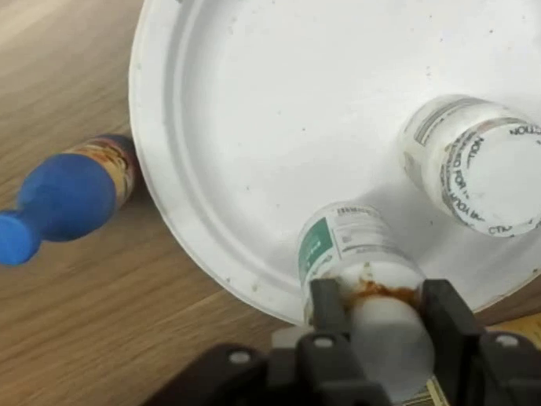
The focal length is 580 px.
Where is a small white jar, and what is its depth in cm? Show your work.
Position in the image: (506, 177)
Edge pixels: (450, 216), (516, 113)
Size in pixels = √((516 − 450)² + (216 − 113)²) = 122 px
Actual size ≈ 4.0 cm
Depth = focal length × actual size / size in pixels = 580 × 4.0 / 122 = 19.0 cm
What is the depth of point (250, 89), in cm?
26.3
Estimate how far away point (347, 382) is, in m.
0.106
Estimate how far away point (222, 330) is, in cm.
30.6
